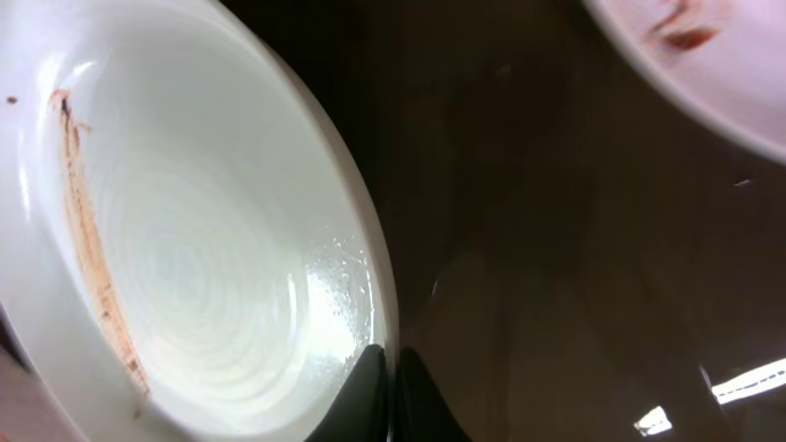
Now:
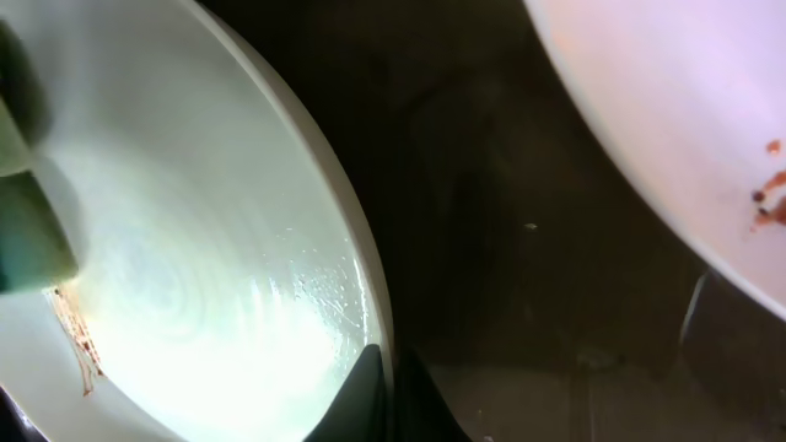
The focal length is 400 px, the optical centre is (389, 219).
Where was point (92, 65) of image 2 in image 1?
out of view
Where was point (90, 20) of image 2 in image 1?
out of view
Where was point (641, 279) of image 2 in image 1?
[575, 112]
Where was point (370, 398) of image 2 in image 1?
on the gripper
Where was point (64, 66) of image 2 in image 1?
out of view
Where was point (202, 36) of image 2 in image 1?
out of view
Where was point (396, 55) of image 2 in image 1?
out of view
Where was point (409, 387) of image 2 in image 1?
on the gripper
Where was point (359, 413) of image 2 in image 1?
on the gripper
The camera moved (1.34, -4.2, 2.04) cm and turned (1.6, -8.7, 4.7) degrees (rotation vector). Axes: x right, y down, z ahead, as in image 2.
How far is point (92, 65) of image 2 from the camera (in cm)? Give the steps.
In image 1: out of view, so can't triangulate
Estimated depth: about 11.0 cm
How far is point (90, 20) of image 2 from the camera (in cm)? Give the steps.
In image 1: out of view, so can't triangulate
Estimated depth: about 10.6 cm
